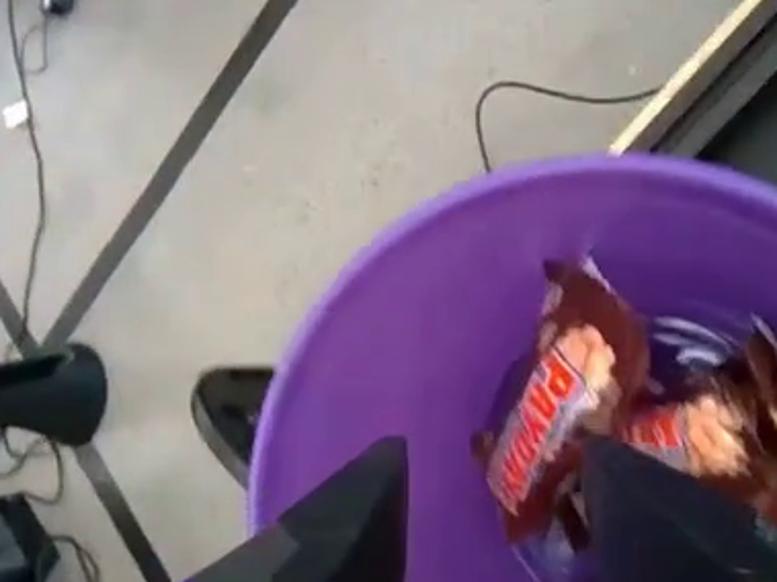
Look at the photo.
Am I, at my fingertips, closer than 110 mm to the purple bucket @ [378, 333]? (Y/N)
Y.
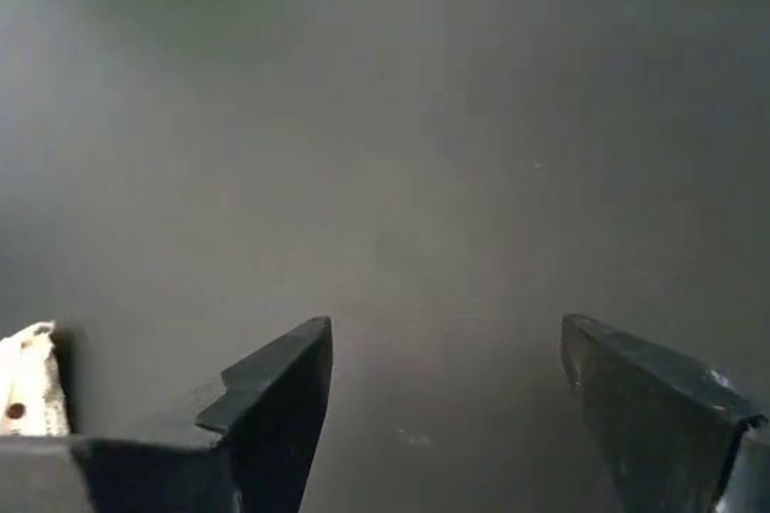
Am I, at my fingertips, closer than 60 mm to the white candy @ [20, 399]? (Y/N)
N.
